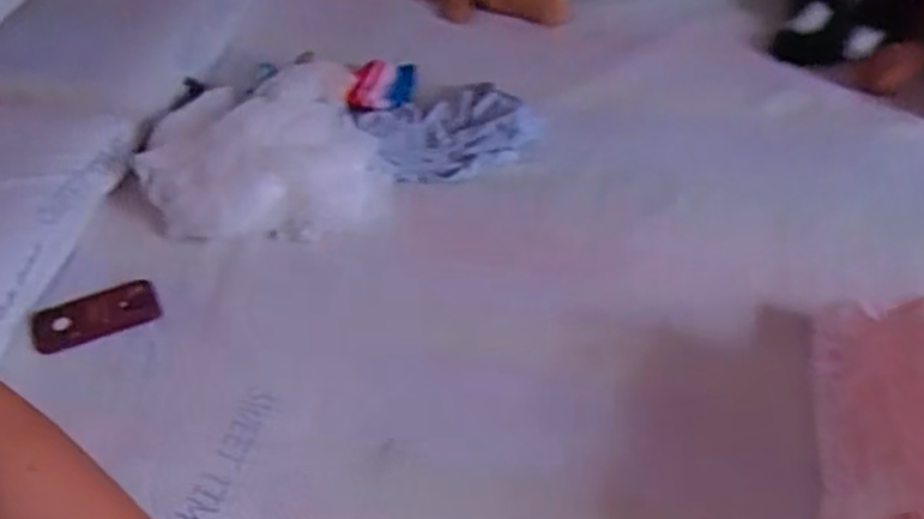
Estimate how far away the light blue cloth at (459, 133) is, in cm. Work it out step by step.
Opposite edges: (381, 157), (534, 114)
Real size ≈ 29.1 cm
Apparent size = √((534 - 381)² + (157 - 114)²) = 159 px
Focal length ≈ 750 px
Depth = focal length × real size / apparent size = 750 × 29.1 / 159 = 137.3 cm
